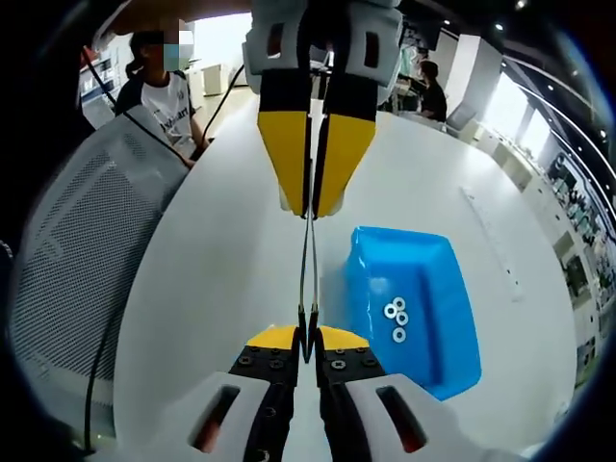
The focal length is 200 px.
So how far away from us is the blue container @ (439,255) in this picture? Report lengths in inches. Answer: ~8.0 in
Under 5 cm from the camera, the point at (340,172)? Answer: No
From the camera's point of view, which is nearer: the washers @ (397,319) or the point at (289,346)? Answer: The point at (289,346)
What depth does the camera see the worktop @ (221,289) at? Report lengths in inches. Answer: ~7.4 in
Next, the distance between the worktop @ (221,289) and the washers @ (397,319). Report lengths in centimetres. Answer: ~18.3 cm
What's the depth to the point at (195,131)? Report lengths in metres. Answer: ~0.726 m
